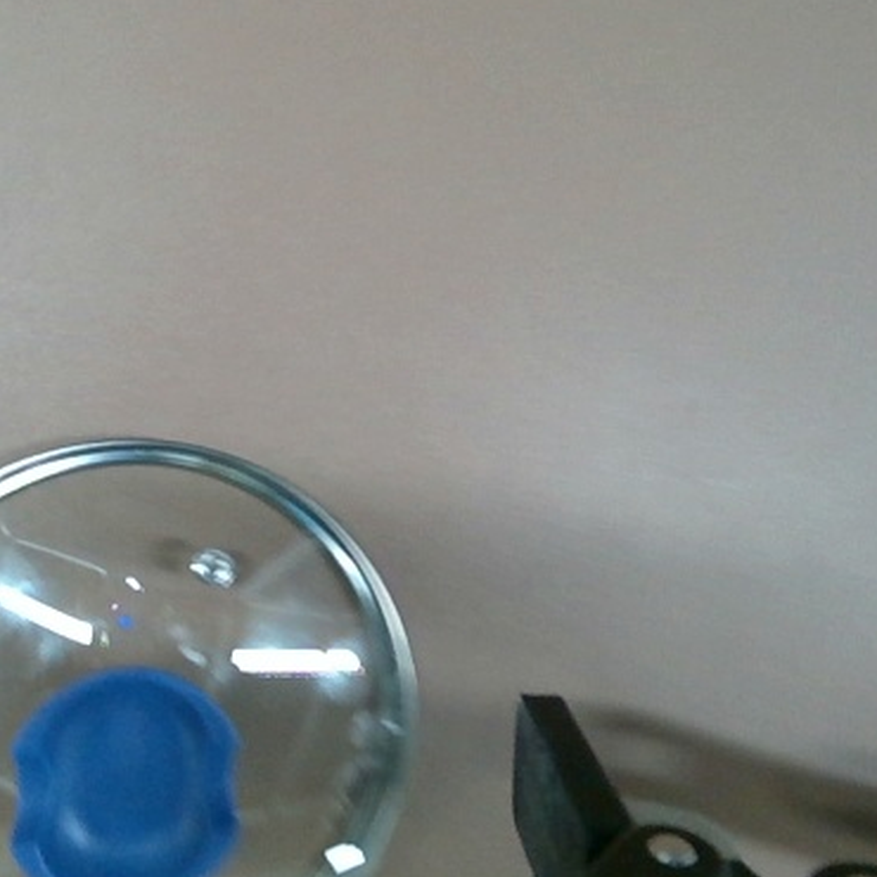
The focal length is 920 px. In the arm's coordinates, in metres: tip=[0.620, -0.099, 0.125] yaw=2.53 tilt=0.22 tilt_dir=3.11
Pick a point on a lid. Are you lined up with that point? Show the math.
Lid: at (122, 698)
Where the gripper would land: (198, 614)
Error right in the image ≈ -0.023 m
Error up in the image ≈ -0.009 m
Image right, in the arm's axes = (cos(yaw), sin(yaw)) = (cos(2.53), sin(2.53)) = (-0.819, 0.574)
Image up, in the arm's axes = (-sin(yaw), cos(yaw)) = (-0.574, -0.819)
Move = error right × image right + error up × image up = -0.023 × (-0.819, 0.574) + (-0.009) × (-0.574, -0.819) = (0.024, -0.006) m
Target = tip + move = (0.620, -0.099) + (0.024, -0.006) = (0.644, -0.105) m
Length of the move = √(0.024² + (-0.006)²) = 0.025 m
Lined up (within 0.02 m)? 0.025 ≥ 0.02, so no
